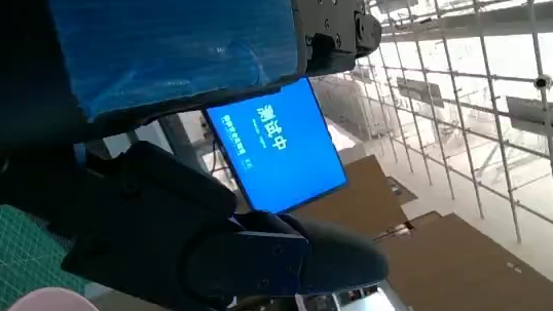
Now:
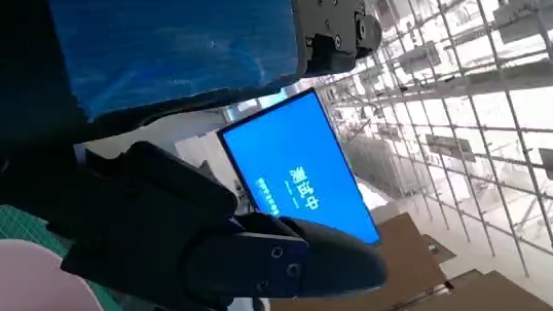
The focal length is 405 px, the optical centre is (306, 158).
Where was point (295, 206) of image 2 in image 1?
[262, 146]
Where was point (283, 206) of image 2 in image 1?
[249, 146]
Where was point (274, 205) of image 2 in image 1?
[241, 144]
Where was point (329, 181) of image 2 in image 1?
[298, 121]
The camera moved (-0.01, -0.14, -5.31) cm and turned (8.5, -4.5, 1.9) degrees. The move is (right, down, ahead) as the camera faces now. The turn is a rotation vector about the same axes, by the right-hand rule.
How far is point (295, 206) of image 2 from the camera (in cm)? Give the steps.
Same point in image 1: (262, 146)
Lens distortion: small
Corrected for the turn = (262, 146) rotated by (-8.5, 4.5, -1.9) degrees = (294, 207)
Parallax in x = 294 − 295 = -1 px, too small to triangulate
Depth by eye ≈ 140.6 cm
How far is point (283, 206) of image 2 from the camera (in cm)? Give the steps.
Same point in image 1: (249, 146)
Lens distortion: small
Corrected for the turn = (249, 146) rotated by (-8.5, 4.5, -1.9) degrees = (282, 208)
Parallax in y = 208 − 206 = 2 px, too small to triangulate
Depth by eye ≈ 139.4 cm
